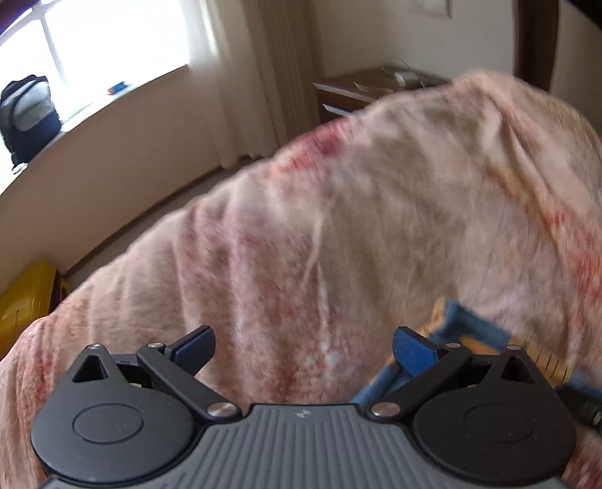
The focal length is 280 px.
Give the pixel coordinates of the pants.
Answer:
(470,331)

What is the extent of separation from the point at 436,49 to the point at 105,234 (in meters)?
1.68

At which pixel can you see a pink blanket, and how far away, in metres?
(357, 210), 0.193 metres

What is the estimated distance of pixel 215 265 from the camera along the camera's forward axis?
0.19m

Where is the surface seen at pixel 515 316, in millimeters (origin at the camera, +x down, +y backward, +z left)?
(34, -137, -133)

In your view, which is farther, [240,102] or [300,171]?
[240,102]

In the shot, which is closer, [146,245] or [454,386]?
[454,386]

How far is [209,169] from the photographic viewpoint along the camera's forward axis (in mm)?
1366

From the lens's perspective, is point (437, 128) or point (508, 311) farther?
point (437, 128)

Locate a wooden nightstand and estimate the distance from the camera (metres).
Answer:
[368,86], 0.709 metres

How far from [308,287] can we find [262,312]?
32 millimetres

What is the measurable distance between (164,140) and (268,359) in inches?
52.81

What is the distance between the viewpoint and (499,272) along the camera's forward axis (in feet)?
0.51

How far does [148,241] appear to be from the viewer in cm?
21.2

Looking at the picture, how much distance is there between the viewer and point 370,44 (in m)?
0.84

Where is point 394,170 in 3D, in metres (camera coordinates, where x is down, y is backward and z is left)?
(-0.073, -0.206, -0.072)

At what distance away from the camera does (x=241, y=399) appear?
14.0cm

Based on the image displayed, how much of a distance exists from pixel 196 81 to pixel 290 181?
1.21 meters

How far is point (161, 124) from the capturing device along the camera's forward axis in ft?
3.52

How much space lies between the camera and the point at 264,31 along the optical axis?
87.6 centimetres
